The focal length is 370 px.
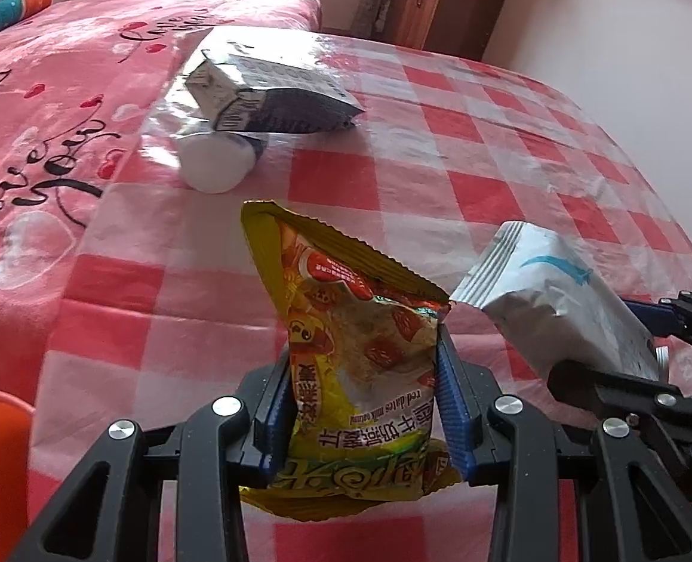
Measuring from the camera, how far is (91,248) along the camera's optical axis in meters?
0.159

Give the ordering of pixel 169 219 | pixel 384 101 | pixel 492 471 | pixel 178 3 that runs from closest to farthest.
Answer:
pixel 492 471 → pixel 169 219 → pixel 384 101 → pixel 178 3

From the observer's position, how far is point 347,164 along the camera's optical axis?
0.785 ft

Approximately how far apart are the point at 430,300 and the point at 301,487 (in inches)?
2.75

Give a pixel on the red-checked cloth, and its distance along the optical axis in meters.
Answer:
[482,165], 0.278 meters

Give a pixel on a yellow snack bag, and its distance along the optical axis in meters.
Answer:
(359,349), 0.099 meters

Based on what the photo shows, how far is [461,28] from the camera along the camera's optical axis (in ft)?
4.268

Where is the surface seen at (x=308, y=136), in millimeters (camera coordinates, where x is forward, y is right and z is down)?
(253, -28, -105)

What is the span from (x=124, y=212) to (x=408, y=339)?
0.170 m

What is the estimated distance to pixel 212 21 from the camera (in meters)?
0.701

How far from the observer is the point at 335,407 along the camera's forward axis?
0.091 m

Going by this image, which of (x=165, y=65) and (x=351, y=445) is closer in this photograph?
(x=351, y=445)

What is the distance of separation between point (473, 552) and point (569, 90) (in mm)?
1271

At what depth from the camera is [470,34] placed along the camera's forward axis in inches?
52.13

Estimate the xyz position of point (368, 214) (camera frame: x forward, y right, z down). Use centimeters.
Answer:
(21.4, 1.3, -3.9)

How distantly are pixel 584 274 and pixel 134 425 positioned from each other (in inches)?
7.27

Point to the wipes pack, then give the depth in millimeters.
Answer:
(553,307), 118 millimeters

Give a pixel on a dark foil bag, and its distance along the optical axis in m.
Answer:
(271, 99), 0.193 m

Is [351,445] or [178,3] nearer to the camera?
[351,445]

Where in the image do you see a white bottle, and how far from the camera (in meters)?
(218, 158), 0.187 meters

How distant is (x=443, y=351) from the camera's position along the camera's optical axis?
10.3 centimetres

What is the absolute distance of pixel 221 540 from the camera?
0.046 m

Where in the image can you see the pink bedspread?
(16, 141)
